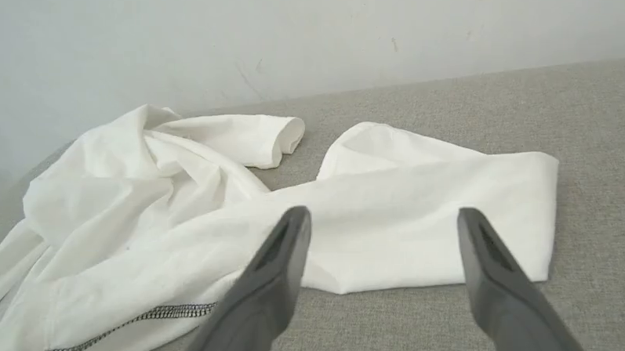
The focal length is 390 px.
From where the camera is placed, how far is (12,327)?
0.27 metres

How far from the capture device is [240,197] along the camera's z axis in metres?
0.32

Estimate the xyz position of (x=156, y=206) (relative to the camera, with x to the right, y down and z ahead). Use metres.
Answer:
(-0.126, 0.025, 0.347)

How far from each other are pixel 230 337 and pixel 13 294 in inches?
13.94

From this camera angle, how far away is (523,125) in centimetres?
29.5

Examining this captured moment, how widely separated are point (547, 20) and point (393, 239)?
420mm

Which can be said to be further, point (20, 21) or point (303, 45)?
point (20, 21)

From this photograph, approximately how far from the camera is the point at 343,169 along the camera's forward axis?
296 millimetres

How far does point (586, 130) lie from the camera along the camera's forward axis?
0.878 ft

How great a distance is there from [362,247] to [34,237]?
303mm

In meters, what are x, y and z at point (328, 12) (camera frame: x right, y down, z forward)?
(0.022, -0.234, 0.558)

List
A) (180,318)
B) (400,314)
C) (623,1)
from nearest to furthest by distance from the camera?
(400,314), (180,318), (623,1)

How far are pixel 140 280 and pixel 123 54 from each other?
59.4cm

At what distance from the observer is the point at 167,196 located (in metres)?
0.35

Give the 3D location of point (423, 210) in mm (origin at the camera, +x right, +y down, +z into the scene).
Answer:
(67, 22, 231)

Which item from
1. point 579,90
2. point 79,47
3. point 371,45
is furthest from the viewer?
point 79,47

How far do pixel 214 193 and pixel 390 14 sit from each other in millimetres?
357

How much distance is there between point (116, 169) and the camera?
0.38 m

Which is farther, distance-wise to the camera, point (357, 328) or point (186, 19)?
point (186, 19)

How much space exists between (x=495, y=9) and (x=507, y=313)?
0.51m

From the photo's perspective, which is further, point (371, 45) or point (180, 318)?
point (371, 45)

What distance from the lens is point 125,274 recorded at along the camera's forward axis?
0.889ft

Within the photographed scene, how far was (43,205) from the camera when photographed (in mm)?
363
